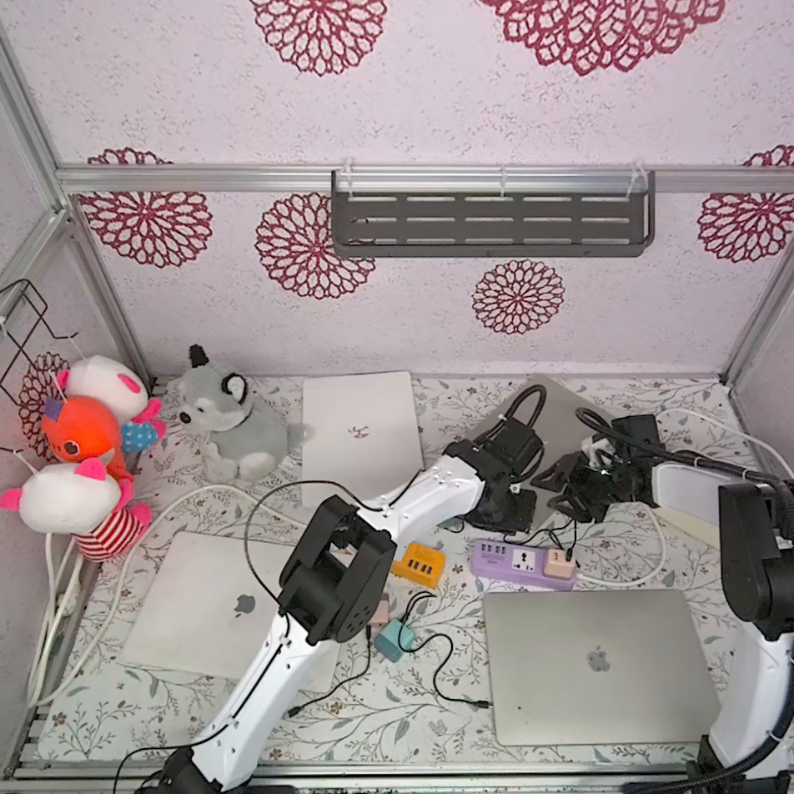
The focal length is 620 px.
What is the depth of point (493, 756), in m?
0.805
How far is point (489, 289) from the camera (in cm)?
113.3
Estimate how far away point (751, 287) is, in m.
1.128
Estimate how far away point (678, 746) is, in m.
0.813
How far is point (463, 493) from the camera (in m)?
0.722
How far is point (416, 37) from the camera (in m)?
0.811
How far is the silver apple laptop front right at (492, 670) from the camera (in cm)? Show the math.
Edge pixels: (483, 593), (501, 747)
Real span ≈ 21.6 cm
Span in pixels = √((501 − 483)² + (747 − 593)²) = 155 px
Distance from the camera = focal length × real span / span in pixels = 620 × 21.6 / 155 = 86.4 cm
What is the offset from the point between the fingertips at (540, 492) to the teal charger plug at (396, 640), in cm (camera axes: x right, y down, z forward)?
-23.5, 19.2, -16.5
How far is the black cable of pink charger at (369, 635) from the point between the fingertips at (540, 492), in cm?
36.4
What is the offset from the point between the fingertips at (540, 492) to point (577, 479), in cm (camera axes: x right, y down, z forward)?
3.5, -2.7, -9.7
